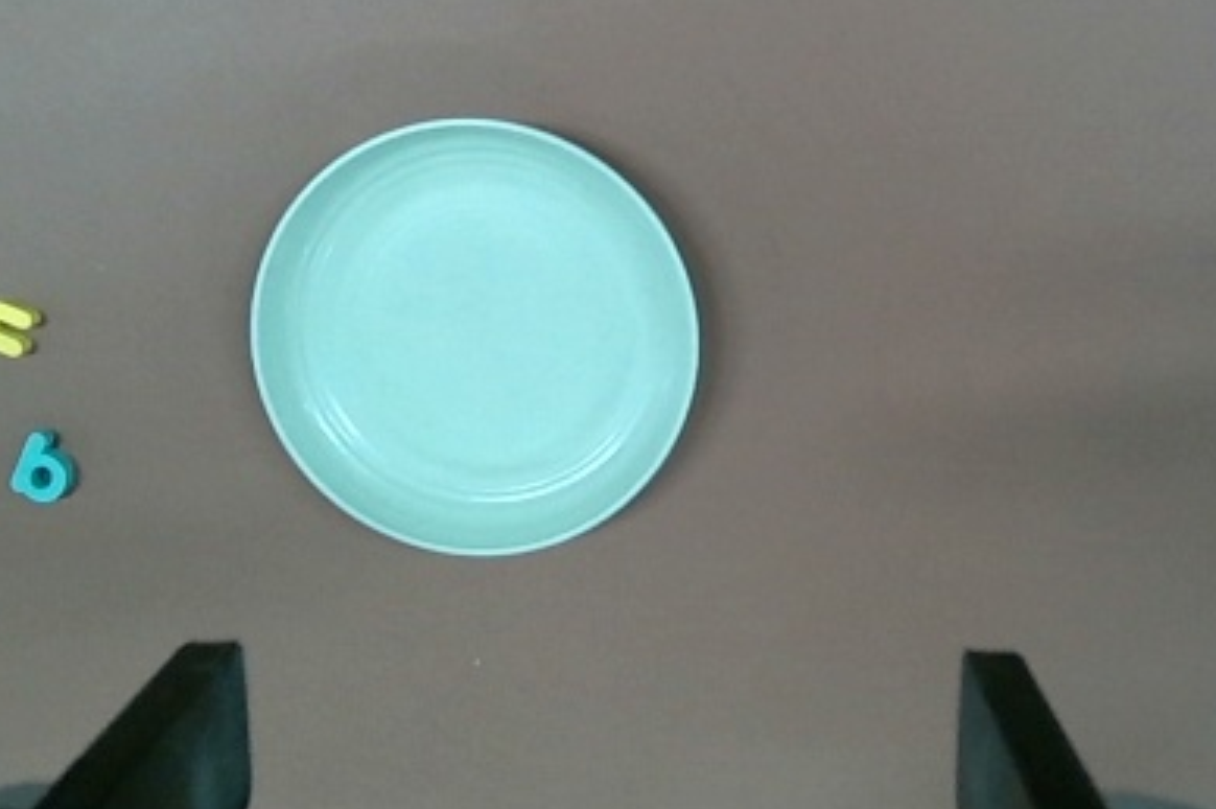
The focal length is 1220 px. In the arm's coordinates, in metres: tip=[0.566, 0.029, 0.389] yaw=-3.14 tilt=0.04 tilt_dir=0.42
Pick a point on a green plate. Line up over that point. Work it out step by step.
Green plate: at (477, 337)
Where the gripper would land: (691, 255)
Offset right in the picture ~ -0.098 m
Offset up in the picture ~ -0.037 m
Picture right, in the arm's axes = (cos(yaw), sin(yaw)) = (cos(-3.14), sin(-3.14)) = (-1.000, -0.002)
Picture up, in the arm's axes = (-sin(yaw), cos(yaw)) = (0.002, -1.000)
Move = offset right * picture right + offset up * picture up = -0.098 * (-1.000, -0.002) + (-0.037) * (0.002, -1.000) = (0.098, 0.037) m
Goal = tip + move = (0.566, 0.029) + (0.098, 0.037) = (0.664, 0.066) m
Distance to move = sqrt(0.098**2 + 0.037**2) = 0.105 m
Lined up to begin with (within 0.02 m)? 0.105 >= 0.02, so no
